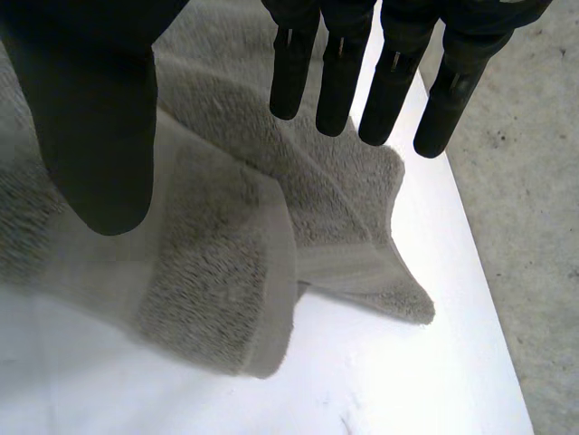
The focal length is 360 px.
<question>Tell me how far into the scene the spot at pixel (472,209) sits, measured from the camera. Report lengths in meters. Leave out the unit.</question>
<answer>0.533</answer>
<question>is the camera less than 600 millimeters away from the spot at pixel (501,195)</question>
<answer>Yes</answer>
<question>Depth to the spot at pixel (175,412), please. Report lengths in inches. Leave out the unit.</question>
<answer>6.5</answer>
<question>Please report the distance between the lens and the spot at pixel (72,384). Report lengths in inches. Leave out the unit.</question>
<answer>5.6</answer>
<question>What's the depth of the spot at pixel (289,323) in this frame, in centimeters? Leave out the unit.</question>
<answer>21.8</answer>
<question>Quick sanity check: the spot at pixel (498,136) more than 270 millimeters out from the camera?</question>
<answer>Yes</answer>
